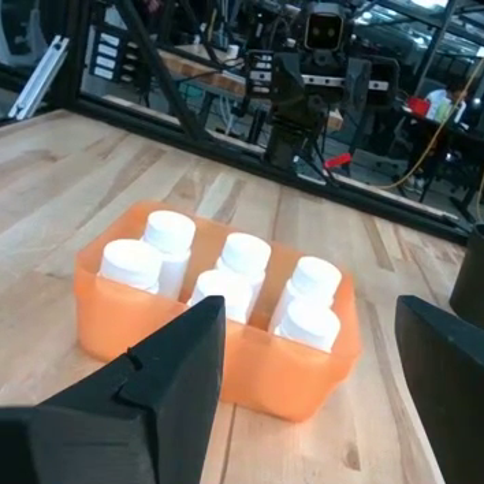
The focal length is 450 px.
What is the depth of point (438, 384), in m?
0.084
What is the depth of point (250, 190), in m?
0.668
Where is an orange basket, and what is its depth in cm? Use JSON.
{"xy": [283, 376], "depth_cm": 27.2}
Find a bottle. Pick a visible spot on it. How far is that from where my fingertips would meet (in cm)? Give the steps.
Where the fingertips would meet: at (322, 322), depth ~ 10.9 cm
Bottle: at (131, 264), depth ~ 26.0 cm
Forward = object depth - fingertip depth = 26.0 - 10.9 = 15.1 cm
Right of the fingertips ~ -9.7 cm
Down from the fingertips ~ -0.8 cm
Distance = sqrt(forward**2 + right**2 + down**2) = sqrt(15.1**2 + (-9.7)**2 + (-0.8)**2) = 18.0 cm
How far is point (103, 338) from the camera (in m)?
0.277
